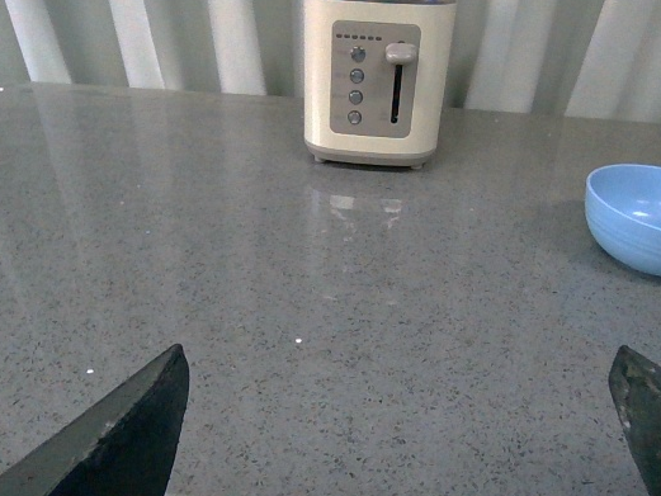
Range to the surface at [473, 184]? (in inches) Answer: 21.8 inches
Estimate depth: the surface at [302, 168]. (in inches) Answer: 23.0 inches
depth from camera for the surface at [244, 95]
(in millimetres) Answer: 852 millimetres
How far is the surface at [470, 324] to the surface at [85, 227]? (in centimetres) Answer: 34.2 centimetres
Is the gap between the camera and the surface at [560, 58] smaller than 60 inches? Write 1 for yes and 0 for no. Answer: 1
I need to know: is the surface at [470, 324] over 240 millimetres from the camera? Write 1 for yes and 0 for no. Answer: 1
